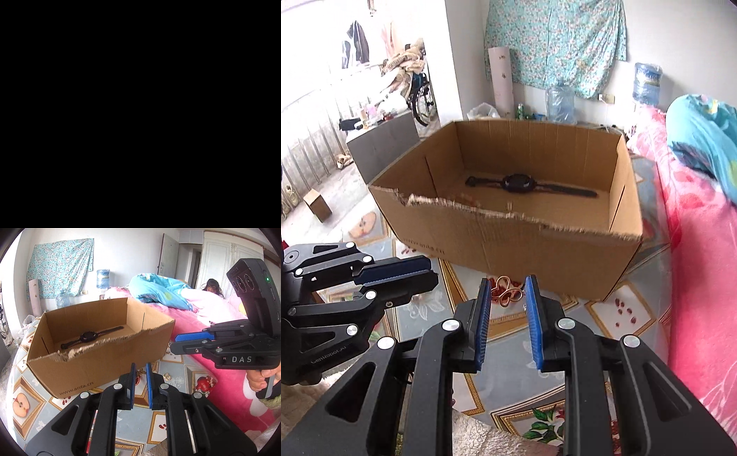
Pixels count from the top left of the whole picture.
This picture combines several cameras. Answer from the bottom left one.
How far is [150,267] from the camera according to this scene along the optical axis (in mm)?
2170

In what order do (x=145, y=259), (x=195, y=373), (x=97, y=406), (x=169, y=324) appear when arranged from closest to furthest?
(x=97, y=406)
(x=169, y=324)
(x=195, y=373)
(x=145, y=259)

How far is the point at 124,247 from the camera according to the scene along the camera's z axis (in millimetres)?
1621

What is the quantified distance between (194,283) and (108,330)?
147.04 inches

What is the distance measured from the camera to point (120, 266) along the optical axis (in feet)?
6.068

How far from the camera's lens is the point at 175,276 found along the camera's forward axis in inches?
108.76

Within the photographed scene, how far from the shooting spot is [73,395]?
0.167 metres

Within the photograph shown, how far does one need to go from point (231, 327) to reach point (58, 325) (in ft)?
1.387

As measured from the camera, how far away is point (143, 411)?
170mm

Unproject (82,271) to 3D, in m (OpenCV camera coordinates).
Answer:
(-1.103, -1.284, 1.504)

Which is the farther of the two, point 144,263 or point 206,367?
point 144,263

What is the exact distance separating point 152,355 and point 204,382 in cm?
16.0

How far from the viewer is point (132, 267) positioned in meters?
1.991

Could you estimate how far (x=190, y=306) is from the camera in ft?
1.948

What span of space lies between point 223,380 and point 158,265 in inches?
110.39

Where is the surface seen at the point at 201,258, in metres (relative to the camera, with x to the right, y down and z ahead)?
(1.584, -2.103, 1.880)

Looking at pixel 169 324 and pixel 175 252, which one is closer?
pixel 169 324
